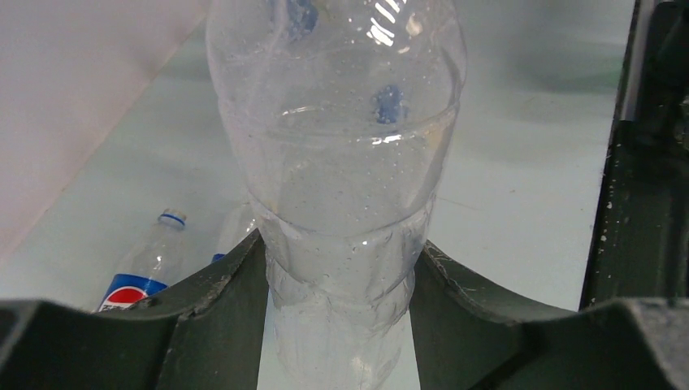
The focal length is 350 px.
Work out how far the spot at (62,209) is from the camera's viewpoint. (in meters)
0.53 meters

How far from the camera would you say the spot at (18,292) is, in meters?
0.47 meters

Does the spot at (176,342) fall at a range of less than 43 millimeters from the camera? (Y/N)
N

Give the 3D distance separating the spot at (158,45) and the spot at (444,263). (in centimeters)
73 centimeters

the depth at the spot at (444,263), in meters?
0.10 meters

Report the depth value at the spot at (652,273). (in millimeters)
275 millimeters

